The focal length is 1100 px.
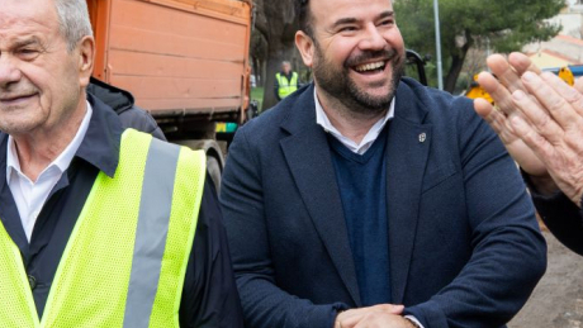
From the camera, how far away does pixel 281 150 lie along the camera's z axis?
276 centimetres

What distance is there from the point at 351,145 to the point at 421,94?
0.81 ft

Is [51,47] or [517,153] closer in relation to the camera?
[517,153]

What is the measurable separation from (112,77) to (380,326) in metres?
7.13

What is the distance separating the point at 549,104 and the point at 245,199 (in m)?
1.03

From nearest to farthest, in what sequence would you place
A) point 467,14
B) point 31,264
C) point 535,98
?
1. point 535,98
2. point 31,264
3. point 467,14

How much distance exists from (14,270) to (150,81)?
26.7 feet

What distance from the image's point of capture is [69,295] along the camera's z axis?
7.43ft

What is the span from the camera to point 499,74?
6.60ft

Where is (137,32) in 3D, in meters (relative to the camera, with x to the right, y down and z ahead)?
(-1.39, -1.19, 9.95)

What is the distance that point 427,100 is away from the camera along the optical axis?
2811 millimetres

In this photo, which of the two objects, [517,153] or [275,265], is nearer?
[517,153]

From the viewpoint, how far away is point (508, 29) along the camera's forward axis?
5316 centimetres

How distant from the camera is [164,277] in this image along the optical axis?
2.33 metres

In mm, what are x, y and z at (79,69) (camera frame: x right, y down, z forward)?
(-502, -225, 2607)

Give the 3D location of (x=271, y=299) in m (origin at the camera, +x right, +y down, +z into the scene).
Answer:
(-0.05, 0.32, 2.57)

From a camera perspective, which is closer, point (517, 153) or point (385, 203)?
point (517, 153)

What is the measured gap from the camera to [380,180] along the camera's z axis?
8.91ft

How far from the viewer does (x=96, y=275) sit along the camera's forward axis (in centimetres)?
229

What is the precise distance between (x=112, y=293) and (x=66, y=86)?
529mm

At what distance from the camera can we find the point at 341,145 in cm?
277

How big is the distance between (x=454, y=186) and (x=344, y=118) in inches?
13.2

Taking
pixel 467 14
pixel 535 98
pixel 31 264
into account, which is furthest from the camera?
pixel 467 14
